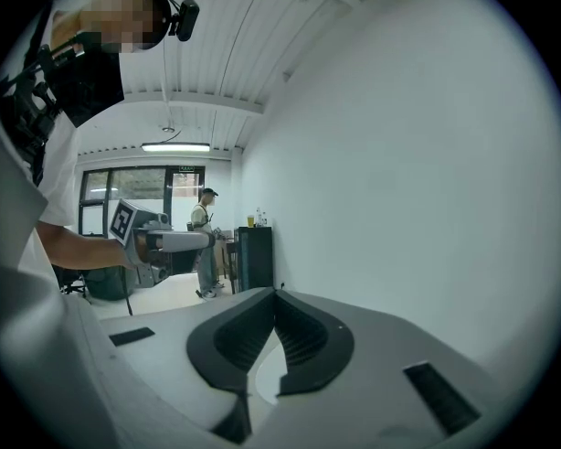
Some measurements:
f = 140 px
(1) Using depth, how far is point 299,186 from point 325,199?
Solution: Roughly 33.8 cm.
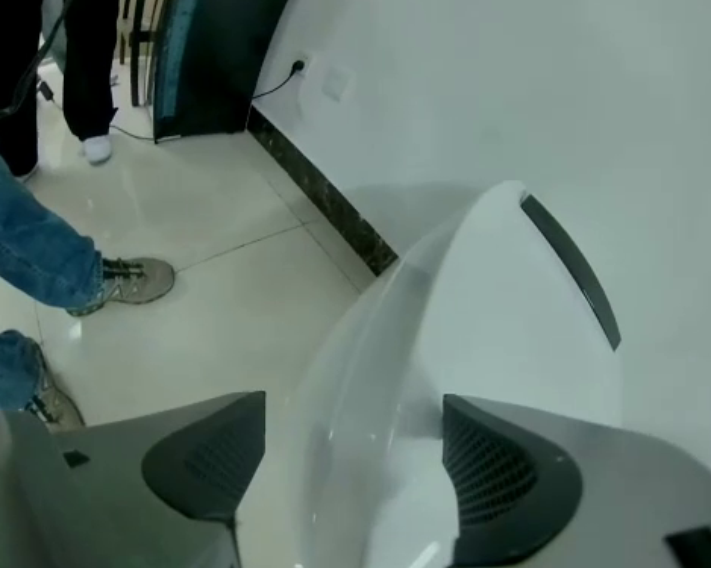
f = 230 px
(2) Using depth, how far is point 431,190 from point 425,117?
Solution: Roughly 18.7 cm.
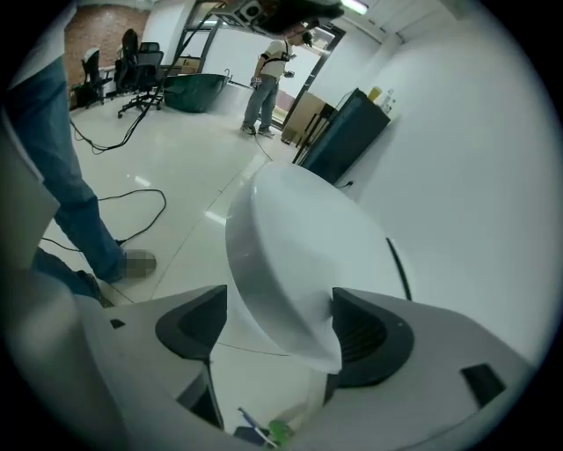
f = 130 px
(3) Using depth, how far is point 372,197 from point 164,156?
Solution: Roughly 162.3 cm.
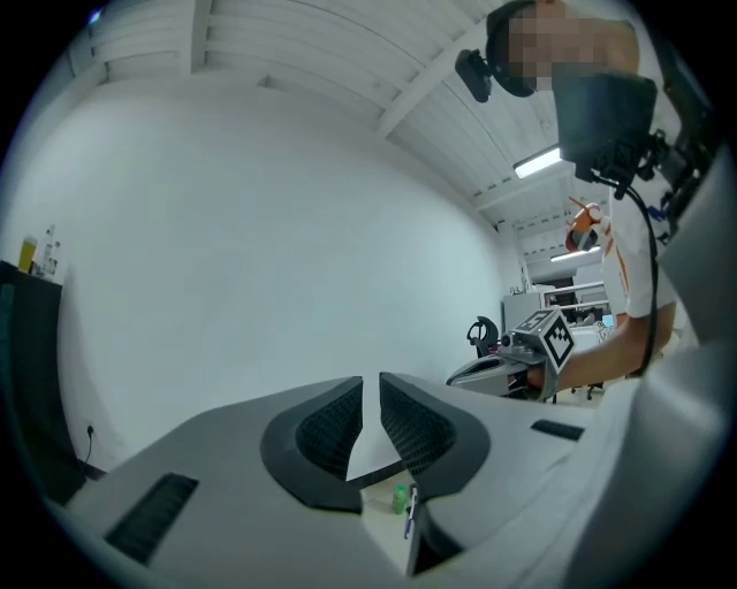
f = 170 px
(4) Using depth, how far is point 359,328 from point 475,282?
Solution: Roughly 144.6 cm.
